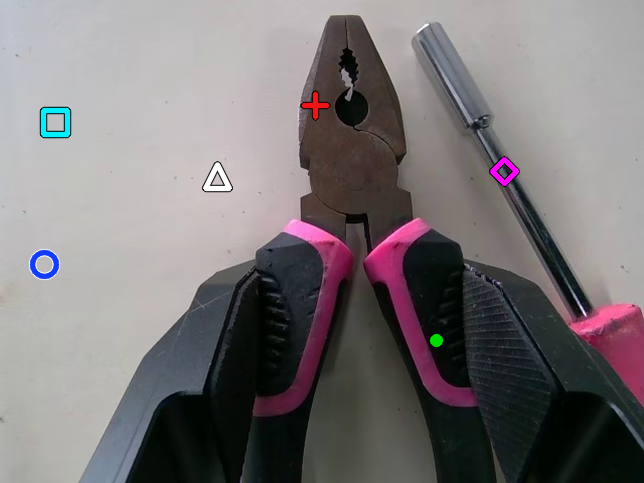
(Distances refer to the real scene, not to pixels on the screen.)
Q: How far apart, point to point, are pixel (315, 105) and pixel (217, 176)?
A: The distance is about 3.5 cm.
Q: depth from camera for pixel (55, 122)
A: Somewhere near 11.2 cm.
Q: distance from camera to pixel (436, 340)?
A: Pixel (436, 340) sits about 8.1 cm away.
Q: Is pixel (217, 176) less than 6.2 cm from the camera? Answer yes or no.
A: No
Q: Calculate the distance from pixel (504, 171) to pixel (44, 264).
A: About 12.4 cm, straight-line.
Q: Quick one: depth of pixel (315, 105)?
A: 9.7 cm, roughly.
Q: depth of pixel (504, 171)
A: Around 10.5 cm.
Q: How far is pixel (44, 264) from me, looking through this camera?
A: 10.3 cm from the camera.
